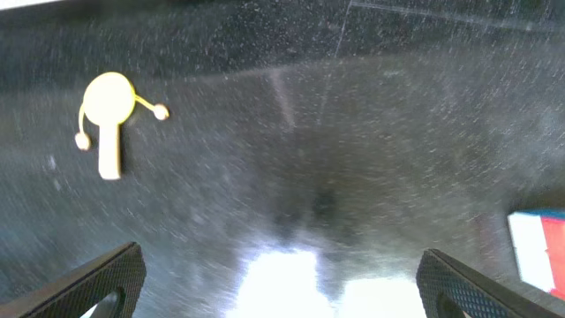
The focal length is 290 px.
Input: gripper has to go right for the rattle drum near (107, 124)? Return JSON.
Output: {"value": false}
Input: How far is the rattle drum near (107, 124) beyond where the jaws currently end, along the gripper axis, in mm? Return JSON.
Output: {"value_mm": 180}
